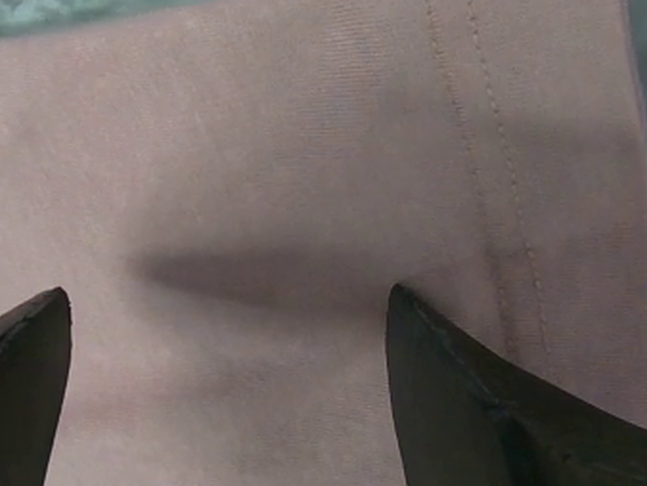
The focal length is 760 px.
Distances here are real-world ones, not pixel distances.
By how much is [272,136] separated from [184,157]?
0.02 meters

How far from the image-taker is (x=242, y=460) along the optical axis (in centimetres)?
17.9

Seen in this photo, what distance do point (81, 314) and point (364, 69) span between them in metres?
0.09

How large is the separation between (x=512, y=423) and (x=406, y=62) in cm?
7.2

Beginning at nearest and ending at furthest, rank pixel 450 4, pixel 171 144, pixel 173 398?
pixel 450 4, pixel 171 144, pixel 173 398

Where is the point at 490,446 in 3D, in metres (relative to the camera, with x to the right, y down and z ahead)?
(0.018, 0.022, 0.085)

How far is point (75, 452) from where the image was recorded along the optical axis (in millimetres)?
192

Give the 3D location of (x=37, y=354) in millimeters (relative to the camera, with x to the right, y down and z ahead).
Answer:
(-48, 19, 123)

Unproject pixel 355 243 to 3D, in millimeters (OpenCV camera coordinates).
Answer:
(6, 0, 149)

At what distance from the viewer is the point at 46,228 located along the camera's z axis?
170 millimetres

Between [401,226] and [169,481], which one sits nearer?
[401,226]

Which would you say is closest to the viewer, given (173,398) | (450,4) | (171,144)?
(450,4)

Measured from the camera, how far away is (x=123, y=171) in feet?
0.52

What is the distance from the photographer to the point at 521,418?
87mm

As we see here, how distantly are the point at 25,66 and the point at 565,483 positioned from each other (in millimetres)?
136

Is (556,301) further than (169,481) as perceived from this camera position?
No

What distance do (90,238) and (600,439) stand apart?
121 millimetres

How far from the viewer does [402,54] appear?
135mm

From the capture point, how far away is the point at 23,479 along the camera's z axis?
0.12 metres

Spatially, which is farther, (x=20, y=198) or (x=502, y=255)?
(x=20, y=198)

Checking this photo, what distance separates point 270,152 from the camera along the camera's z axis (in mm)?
148

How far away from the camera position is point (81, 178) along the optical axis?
0.16 metres

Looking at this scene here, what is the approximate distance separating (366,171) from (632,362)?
0.06 metres
